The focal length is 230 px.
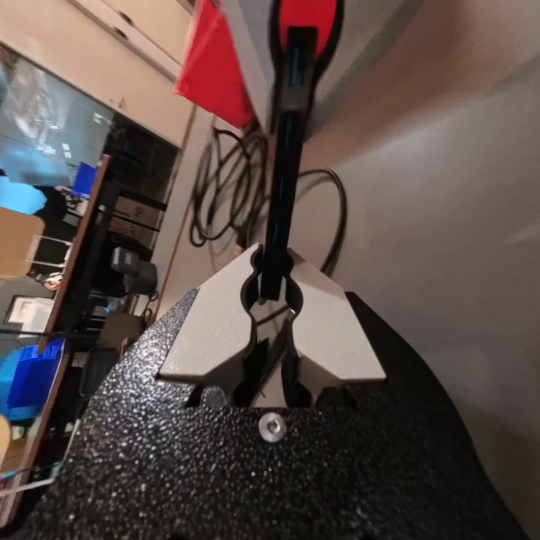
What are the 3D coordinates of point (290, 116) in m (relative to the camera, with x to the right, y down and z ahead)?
(0.007, -0.057, 0.084)

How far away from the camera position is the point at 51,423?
140.1 centimetres

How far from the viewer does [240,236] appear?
10.81 inches

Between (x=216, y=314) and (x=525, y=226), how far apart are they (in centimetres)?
14.6

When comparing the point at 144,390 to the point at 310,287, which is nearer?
the point at 144,390

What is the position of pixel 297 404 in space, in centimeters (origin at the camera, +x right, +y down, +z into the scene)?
(2.1, 10.0, 16.9)

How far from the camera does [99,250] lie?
140.9 centimetres

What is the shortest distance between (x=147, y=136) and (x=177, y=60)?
1.343m

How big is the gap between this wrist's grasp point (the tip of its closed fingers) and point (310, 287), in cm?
6.2

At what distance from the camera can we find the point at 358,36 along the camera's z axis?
6.8 cm

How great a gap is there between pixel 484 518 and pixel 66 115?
4336 millimetres

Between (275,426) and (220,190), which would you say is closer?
(275,426)

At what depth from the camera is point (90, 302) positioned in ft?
11.634

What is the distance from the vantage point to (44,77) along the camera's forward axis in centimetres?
272.1

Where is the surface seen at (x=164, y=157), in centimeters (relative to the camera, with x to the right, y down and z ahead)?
(-170.3, -181.2, 365.3)

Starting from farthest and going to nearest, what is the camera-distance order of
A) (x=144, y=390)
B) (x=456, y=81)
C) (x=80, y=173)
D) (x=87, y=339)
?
1. (x=80, y=173)
2. (x=87, y=339)
3. (x=456, y=81)
4. (x=144, y=390)

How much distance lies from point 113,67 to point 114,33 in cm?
42.0

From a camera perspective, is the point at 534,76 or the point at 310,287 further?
the point at 534,76

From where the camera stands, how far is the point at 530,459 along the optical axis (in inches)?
3.50

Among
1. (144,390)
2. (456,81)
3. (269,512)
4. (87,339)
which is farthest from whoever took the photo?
(87,339)

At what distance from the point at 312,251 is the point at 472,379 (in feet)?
0.420

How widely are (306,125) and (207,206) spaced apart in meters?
0.337

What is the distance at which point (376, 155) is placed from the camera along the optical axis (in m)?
0.175

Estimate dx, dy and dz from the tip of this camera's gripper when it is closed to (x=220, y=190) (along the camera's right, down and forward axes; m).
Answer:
(-0.081, -0.114, 0.215)

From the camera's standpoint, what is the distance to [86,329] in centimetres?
165.8

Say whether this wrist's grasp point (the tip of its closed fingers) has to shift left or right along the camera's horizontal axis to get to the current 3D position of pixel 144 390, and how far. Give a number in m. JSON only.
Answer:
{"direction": "left", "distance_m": 0.033}

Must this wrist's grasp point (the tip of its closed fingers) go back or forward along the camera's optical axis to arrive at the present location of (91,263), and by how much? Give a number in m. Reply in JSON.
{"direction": "forward", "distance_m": 1.238}
